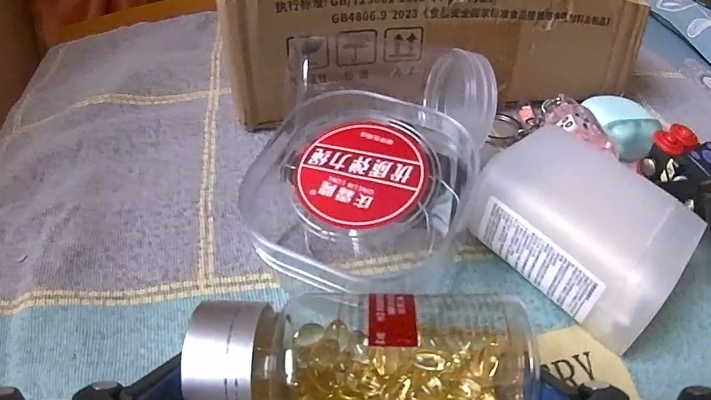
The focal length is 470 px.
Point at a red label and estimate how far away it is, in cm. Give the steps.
Location: (362, 175)
Edges: (296, 175), (427, 175)
Size in pixels = 427 - 296 = 131 px
True size ≈ 4.3 cm
Distance = focal length * true size / size in pixels = 470 * 4.3 / 131 = 15.4 cm
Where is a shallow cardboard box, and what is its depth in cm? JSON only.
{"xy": [552, 26], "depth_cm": 22.6}
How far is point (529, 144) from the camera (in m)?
0.178
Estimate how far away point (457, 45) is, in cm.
22.7
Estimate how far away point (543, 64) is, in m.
0.244
